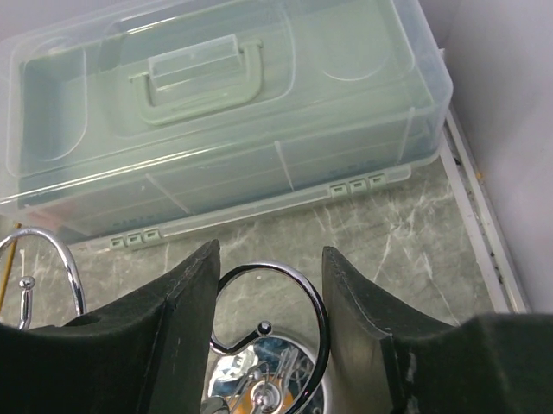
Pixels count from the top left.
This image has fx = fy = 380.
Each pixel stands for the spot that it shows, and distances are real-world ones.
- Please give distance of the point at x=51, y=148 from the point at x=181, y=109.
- 12.1 centimeters
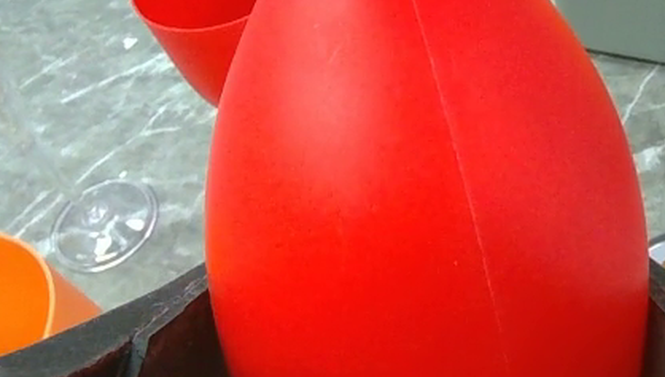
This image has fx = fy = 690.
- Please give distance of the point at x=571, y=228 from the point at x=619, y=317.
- 1.8 centimeters
